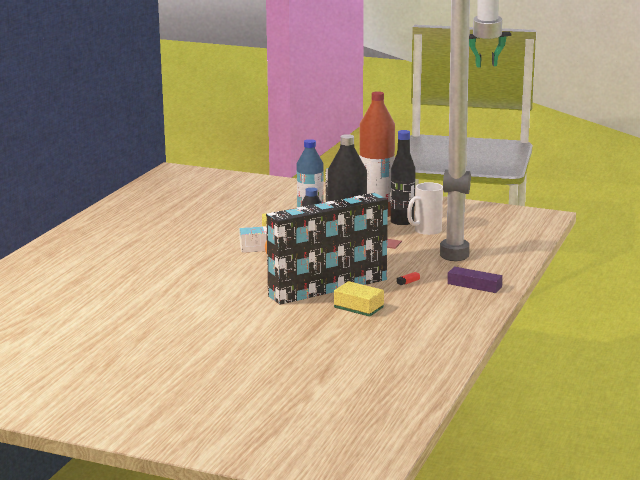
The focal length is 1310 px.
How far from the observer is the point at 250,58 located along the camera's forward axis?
25.467ft

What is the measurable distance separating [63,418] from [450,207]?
107.3 centimetres

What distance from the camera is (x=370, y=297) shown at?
107.33 inches

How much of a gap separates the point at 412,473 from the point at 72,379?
699 millimetres

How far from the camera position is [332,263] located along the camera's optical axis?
111.37 inches

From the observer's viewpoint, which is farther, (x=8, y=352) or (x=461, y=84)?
(x=461, y=84)

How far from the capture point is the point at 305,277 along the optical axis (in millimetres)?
2805

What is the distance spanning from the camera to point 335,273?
111.86 inches

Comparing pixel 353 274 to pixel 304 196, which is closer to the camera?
pixel 353 274

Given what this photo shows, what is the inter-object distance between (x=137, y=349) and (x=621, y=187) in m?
3.376

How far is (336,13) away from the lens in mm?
5900

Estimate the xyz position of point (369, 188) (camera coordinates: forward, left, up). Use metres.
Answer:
(3.268, -0.123, 0.128)

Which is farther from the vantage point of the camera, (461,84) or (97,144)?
(97,144)

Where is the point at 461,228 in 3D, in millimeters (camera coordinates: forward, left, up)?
(3007, -324, 26)

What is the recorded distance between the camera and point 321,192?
329.3 centimetres

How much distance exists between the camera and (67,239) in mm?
3164

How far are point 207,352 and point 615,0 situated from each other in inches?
163.20

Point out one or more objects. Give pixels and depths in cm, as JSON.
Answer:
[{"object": "bottle", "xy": [378, 147], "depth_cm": 322.5}]
